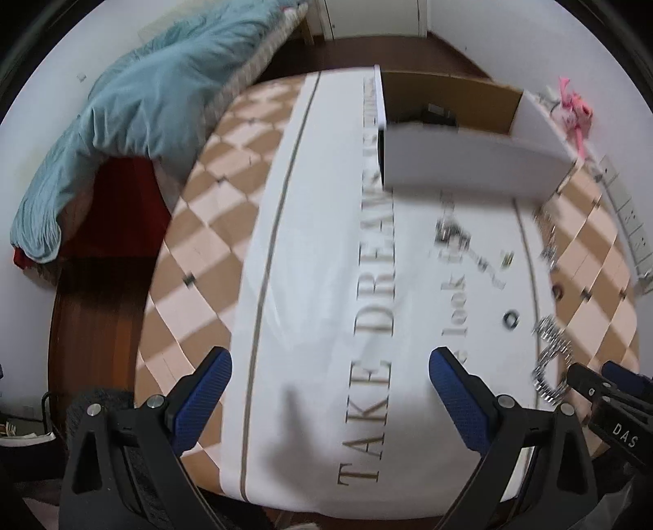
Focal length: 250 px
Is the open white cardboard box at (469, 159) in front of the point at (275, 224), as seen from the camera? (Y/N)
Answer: Y.
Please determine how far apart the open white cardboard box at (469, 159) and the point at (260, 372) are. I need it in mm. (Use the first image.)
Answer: 230
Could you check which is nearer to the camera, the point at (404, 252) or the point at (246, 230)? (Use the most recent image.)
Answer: point at (404, 252)
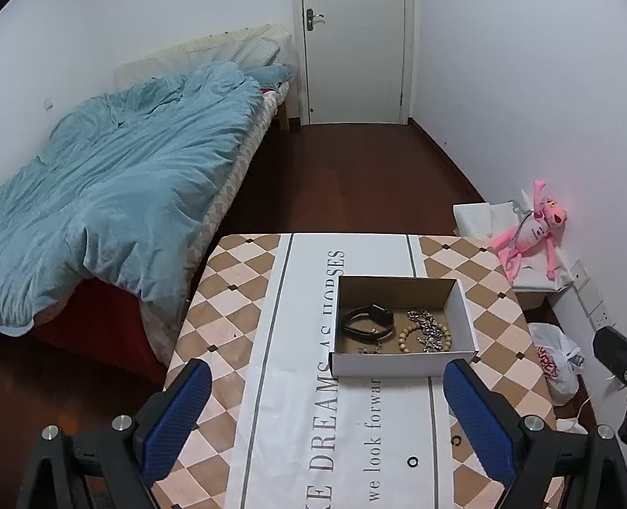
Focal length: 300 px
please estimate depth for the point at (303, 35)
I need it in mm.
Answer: 1832
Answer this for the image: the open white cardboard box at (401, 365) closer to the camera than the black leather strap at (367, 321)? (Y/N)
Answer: Y.
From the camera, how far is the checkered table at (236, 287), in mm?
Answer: 490
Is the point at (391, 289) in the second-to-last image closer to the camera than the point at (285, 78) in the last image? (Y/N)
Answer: Y.
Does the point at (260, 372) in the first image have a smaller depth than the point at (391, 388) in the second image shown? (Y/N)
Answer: Y.
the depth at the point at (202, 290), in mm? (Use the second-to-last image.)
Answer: 208
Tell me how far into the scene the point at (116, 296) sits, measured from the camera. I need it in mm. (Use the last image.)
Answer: 470
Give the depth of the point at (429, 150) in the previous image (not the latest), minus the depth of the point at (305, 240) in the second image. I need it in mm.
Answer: -411
